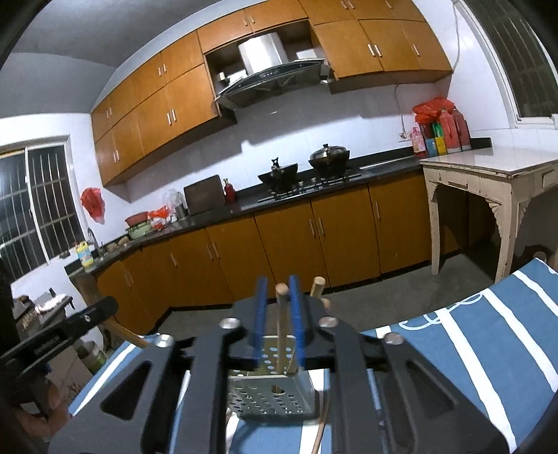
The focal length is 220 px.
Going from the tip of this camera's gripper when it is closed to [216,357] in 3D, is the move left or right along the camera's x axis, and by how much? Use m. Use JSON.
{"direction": "left", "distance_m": 0.021}

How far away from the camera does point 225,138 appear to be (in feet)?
6.097

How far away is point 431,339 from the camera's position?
0.271 meters

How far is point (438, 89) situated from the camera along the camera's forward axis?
1330 millimetres

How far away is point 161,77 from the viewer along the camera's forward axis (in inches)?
54.09

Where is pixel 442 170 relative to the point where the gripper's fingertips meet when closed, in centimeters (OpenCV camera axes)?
(86.2, -33.5, 73.9)

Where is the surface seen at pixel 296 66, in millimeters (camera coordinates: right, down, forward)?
(120, -1114, 1191)

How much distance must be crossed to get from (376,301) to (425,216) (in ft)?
2.206

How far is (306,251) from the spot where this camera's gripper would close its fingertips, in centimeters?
133.9

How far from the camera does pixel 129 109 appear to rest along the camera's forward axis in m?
1.506

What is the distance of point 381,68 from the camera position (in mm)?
1143

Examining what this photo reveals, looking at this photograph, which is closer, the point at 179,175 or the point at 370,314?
the point at 370,314

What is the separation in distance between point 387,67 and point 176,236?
2099mm

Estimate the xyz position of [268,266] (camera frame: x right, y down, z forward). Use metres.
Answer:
(-0.079, 0.287, 1.530)

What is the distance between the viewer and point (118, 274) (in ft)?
4.492

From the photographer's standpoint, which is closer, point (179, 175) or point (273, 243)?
point (273, 243)

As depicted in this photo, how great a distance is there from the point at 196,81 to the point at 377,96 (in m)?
1.558

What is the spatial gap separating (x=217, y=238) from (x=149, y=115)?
131.0 centimetres

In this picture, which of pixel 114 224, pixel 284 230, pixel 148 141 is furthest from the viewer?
pixel 114 224

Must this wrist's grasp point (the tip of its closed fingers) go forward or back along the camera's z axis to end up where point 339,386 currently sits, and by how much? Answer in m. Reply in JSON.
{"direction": "back", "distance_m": 0.082}

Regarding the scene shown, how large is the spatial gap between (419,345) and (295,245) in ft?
3.873

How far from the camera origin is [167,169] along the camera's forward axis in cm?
203.9

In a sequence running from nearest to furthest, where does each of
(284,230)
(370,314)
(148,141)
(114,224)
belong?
(370,314) < (284,230) < (148,141) < (114,224)

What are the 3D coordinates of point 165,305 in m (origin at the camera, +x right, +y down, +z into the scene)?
(-1.114, 0.772, 1.812)

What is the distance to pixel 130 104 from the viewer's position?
1.488m

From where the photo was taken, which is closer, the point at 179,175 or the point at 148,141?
the point at 148,141

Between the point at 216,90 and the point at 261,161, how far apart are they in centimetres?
75.2
